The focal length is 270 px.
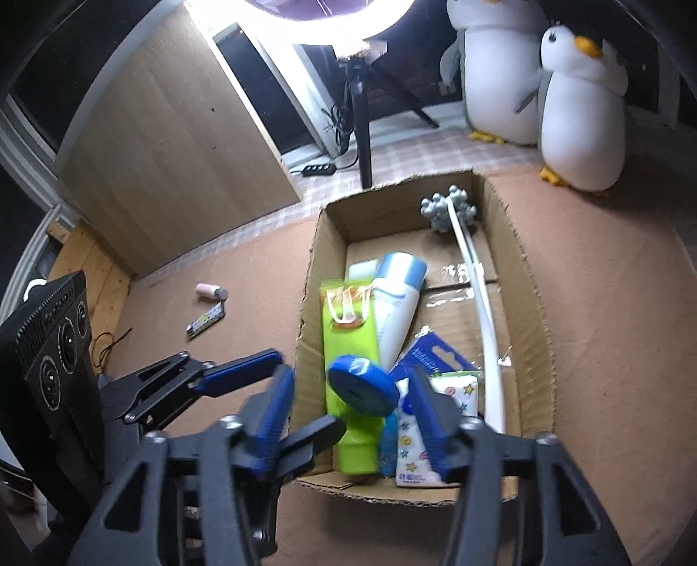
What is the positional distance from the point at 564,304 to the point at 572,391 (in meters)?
0.078

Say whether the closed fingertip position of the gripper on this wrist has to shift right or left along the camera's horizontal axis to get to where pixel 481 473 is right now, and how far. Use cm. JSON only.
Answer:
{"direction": "right", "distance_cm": 3.3}

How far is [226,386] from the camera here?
0.147 metres

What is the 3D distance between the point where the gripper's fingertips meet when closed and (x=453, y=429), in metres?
0.064

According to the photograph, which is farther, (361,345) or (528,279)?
(361,345)

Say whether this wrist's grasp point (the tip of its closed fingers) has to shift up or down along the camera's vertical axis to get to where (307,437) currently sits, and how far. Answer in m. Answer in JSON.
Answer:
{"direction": "down", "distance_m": 0.021}

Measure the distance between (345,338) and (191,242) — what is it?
0.472 metres

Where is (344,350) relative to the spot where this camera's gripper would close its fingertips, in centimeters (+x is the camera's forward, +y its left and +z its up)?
(7.3, 0.5, 0.0)

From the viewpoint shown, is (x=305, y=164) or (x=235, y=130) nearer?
(x=235, y=130)

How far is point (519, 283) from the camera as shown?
171 mm

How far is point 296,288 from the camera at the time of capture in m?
0.321

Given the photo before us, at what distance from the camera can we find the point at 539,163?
0.265 metres

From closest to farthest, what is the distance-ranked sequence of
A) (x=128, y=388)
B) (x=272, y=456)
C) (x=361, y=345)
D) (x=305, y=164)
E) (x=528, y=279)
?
(x=272, y=456)
(x=128, y=388)
(x=528, y=279)
(x=361, y=345)
(x=305, y=164)

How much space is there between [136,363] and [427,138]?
27.78 inches

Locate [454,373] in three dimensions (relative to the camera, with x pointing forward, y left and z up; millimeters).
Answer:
(168, -71, -48)

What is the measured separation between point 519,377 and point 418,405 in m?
0.128

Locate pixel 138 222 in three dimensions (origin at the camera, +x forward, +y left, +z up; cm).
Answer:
(45.0, 47.7, 18.1)

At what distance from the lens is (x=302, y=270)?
33.3 cm

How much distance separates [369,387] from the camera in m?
0.144

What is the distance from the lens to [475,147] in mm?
326

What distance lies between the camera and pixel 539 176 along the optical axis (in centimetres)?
25.5

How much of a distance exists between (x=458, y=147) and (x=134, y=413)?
18.54 inches

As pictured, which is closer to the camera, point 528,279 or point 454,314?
point 528,279

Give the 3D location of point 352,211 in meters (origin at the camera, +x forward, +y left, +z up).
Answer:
(0.277, -0.003, 0.097)

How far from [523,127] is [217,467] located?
1.472 ft

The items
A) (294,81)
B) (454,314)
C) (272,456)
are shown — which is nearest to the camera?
(272,456)

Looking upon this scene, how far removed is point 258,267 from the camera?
37.4cm
